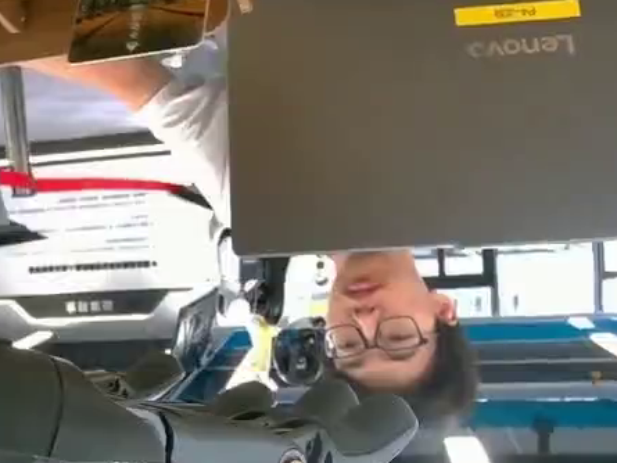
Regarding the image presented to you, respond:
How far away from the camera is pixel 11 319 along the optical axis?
7.47 meters

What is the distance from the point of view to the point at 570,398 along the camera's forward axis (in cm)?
451.2

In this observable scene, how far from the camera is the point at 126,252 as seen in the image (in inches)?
298.47

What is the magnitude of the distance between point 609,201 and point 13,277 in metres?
8.35

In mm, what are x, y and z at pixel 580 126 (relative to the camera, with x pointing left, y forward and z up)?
(-157, 369, 61)

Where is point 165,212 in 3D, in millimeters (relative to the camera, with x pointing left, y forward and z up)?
(1831, 7526, 236)

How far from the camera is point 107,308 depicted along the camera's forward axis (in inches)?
302.84

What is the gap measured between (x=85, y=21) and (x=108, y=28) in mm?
12

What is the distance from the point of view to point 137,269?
7616 millimetres

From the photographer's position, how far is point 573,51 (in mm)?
381

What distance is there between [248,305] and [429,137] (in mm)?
1865

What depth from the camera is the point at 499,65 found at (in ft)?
1.25

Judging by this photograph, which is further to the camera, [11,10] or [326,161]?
[326,161]

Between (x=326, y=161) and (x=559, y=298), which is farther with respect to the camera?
(x=559, y=298)

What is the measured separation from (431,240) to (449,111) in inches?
3.20

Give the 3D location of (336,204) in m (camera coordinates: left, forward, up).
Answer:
(-0.015, 0.362, 0.016)

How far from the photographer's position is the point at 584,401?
4498mm

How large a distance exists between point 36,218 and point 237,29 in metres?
7.89

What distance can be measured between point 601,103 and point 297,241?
0.20 metres

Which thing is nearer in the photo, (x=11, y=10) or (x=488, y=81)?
(x=11, y=10)

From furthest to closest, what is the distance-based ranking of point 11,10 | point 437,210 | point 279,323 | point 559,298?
point 559,298 > point 279,323 > point 437,210 > point 11,10

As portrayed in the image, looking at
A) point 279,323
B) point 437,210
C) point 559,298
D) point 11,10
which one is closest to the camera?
point 11,10

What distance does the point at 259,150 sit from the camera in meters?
0.37
